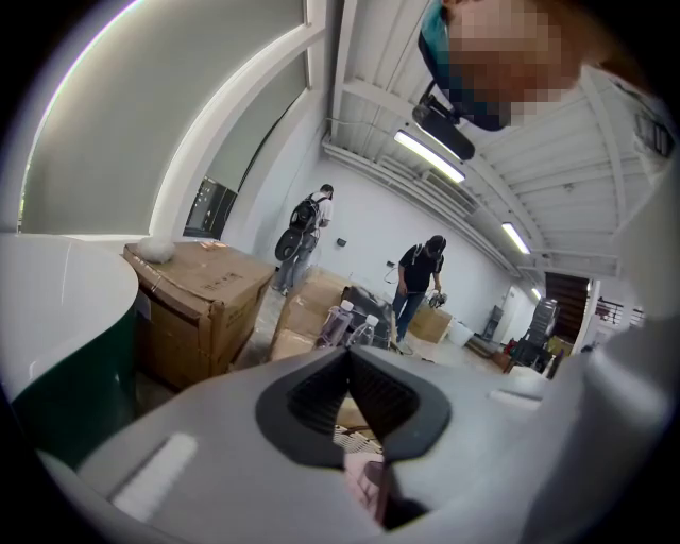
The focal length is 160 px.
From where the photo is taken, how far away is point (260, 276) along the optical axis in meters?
0.74

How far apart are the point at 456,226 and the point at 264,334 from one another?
3.91 m

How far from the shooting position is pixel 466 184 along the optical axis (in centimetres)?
210.7

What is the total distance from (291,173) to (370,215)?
1602 mm

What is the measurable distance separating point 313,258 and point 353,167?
1.89 m

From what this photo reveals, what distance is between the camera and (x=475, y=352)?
302.8 centimetres

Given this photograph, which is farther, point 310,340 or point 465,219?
point 465,219

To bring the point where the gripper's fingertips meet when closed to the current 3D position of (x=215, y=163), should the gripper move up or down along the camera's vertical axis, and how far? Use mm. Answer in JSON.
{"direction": "up", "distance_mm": 889}

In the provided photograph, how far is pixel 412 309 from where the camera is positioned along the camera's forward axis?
1.82 m

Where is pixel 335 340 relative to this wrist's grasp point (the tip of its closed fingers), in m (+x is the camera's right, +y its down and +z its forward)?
(-0.032, 0.133, 0.298)

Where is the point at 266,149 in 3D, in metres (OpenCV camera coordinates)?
(-0.797, -1.252, 1.309)

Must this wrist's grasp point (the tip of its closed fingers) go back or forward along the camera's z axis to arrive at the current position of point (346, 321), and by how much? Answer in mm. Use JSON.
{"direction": "forward", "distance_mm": 297}

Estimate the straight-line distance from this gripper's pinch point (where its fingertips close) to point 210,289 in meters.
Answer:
0.52

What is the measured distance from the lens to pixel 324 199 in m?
1.89

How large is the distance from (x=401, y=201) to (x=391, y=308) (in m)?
2.88

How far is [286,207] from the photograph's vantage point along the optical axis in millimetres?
2295

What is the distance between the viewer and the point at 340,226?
289.6 centimetres

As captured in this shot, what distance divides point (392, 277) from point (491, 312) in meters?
3.53

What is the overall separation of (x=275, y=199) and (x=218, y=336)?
188.7 cm

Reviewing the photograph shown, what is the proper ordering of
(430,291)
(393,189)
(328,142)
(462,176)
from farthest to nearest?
(430,291)
(393,189)
(328,142)
(462,176)

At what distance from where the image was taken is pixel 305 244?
6.341ft

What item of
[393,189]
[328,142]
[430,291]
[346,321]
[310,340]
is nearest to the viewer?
[346,321]

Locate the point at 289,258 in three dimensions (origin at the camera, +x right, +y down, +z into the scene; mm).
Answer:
(-677, -155, 1925)

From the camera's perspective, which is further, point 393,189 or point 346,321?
point 393,189

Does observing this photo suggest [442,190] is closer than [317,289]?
No

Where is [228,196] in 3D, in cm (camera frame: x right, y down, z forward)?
(-115.0, -75.3, 131.1)

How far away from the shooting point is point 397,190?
9.311 feet
